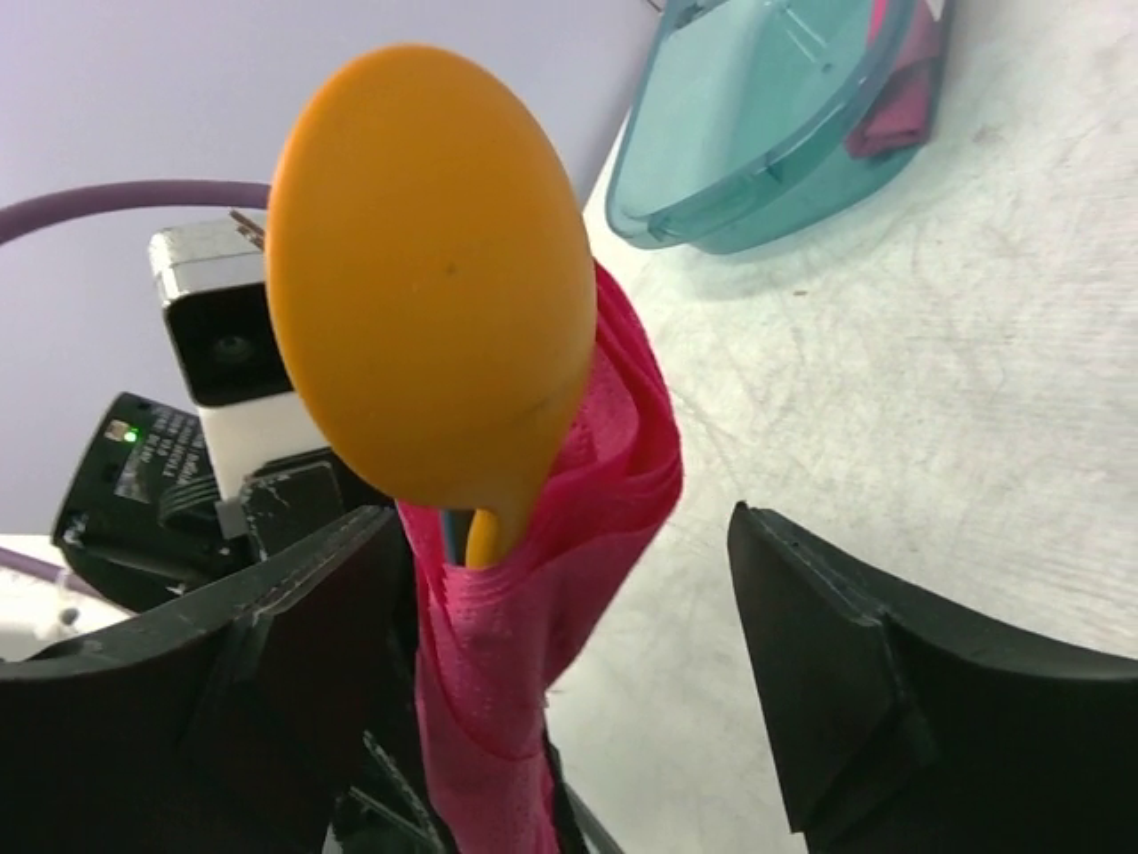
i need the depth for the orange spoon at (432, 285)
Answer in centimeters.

Approximately 6.3 centimeters.

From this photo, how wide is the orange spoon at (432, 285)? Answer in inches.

Best guess: 1.2 inches.

